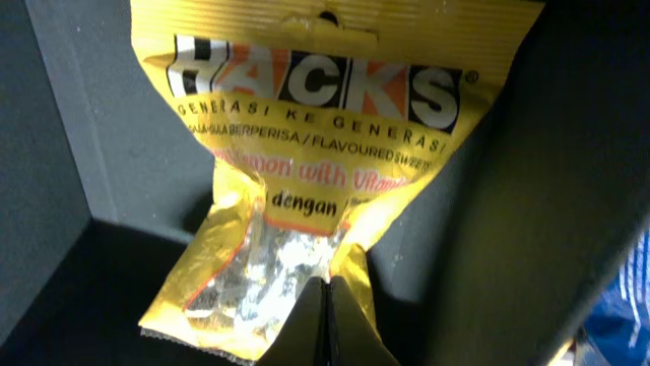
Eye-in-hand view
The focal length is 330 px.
Query: What's the camera-distance offset of pixel column 108, row 318 beyond pixel column 206, row 246?
1) 0.158 m
2) 0.044 m
3) 0.103 m
4) 0.067 m
Result: 2
Query: Estimate the distance from the camera to pixel column 109, row 199.
1) 0.066 m
2) 0.109 m
3) 0.179 m
Result: 3
Query: Is pixel column 427, row 208 in excess of 0.086 m from the lens?
1) No
2) Yes
Result: 2
Query: Say how far pixel column 109, row 199 is from pixel column 108, row 318.
1) 0.112 m
2) 0.196 m
3) 0.064 m
4) 0.036 m
Result: 3
Query: Pixel column 135, row 194 — depth?
1) 0.173 m
2) 0.292 m
Result: 1
Query: What's the distance from my viewpoint to pixel column 152, row 204?
1) 0.319 m
2) 0.173 m
3) 0.588 m
4) 1.084 m
Result: 2
Query: Is it more than 0.4 m from the camera to pixel column 87, row 144?
1) Yes
2) No
Result: 2
